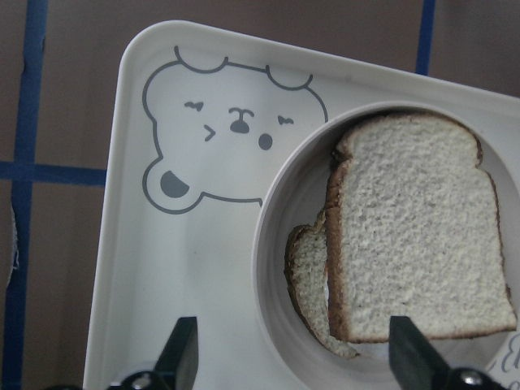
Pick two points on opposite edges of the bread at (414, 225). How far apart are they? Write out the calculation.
Actual span ≈ 10.6 cm
Edge pixels: (325, 230), (498, 221)
Span in the image = sqrt((498 - 325)^2 + (230 - 221)^2) = 173 px
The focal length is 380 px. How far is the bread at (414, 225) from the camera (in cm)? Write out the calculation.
Distance from the camera = focal length * actual span / span in the image = 380 * 10.6 / 173 = 23.3 cm
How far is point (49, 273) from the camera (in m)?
0.206
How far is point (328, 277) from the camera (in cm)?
22.3
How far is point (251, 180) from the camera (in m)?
0.233
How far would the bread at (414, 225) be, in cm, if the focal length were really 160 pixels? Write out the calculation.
Distance from the camera = focal length * actual span / span in the image = 160 * 10.6 / 173 = 9.8 cm
